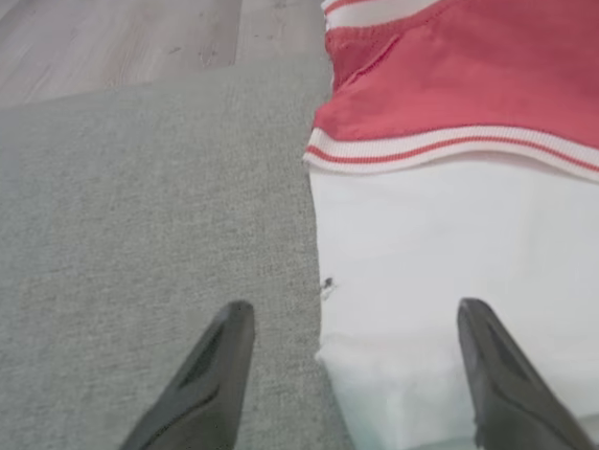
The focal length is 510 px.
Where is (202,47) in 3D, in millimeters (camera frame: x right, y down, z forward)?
(-218, -402, 1236)

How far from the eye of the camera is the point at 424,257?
140 millimetres

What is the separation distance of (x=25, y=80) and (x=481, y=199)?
1.325 meters

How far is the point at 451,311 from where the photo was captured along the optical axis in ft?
0.406

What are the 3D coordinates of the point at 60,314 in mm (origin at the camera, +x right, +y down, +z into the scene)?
(-72, 27, 160)

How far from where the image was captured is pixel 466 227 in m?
0.144

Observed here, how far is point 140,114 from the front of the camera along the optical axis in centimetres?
26.1

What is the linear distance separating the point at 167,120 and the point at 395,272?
0.500ft

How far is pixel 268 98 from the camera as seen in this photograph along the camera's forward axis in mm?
245

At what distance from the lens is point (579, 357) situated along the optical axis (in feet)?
0.341

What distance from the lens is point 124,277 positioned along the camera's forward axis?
0.544ft

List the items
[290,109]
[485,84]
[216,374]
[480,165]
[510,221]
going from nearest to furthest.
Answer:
[216,374]
[510,221]
[480,165]
[485,84]
[290,109]

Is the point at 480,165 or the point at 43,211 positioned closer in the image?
the point at 480,165

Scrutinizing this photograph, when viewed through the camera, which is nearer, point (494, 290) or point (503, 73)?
point (494, 290)

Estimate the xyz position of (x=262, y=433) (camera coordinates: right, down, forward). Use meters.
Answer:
(-0.008, 0.048, 0.115)

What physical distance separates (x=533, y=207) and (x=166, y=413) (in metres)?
0.116

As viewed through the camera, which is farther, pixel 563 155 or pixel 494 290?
pixel 563 155

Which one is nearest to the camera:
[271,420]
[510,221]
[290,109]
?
[271,420]

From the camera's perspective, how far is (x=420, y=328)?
0.398 ft

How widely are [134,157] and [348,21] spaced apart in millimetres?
104

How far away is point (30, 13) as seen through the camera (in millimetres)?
1593

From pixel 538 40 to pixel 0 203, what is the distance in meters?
0.218

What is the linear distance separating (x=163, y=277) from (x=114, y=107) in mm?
147
